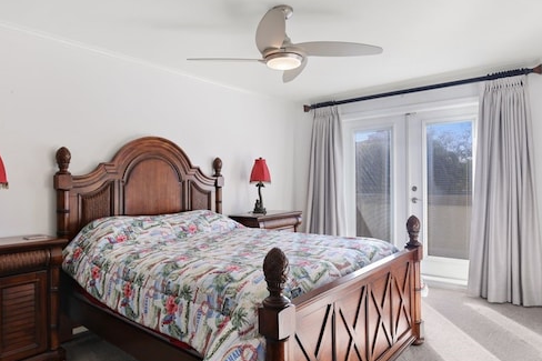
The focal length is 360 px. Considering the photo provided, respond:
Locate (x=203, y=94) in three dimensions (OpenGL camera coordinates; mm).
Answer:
(-762, 976, -4155)

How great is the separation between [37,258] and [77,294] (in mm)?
450

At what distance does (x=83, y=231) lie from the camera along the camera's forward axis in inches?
113

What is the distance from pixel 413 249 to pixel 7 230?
3.06m

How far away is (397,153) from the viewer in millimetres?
4539

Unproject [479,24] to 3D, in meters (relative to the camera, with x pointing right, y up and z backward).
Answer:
(1.60, 1.19, -2.72)

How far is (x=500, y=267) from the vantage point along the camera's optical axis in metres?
3.49

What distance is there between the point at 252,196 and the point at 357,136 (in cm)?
168

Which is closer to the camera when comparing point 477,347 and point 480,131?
point 477,347

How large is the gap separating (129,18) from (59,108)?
99 cm

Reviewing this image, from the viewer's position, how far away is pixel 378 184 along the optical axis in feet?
15.6

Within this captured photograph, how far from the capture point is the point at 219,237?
3129 millimetres

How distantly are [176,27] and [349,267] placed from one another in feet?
7.14

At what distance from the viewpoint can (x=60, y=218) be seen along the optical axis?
9.57ft

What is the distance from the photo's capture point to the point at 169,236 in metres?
3.06

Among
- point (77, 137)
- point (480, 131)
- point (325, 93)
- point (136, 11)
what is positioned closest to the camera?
point (136, 11)

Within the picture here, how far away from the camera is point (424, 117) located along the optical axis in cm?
432

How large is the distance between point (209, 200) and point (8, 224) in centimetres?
187

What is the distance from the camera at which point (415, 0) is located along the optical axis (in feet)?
7.72

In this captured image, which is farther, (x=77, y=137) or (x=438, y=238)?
(x=438, y=238)

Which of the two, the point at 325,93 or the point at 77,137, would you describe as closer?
the point at 77,137

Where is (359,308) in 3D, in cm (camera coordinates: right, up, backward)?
(50, -72, -199)

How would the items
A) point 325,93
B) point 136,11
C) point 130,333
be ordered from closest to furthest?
1. point 130,333
2. point 136,11
3. point 325,93
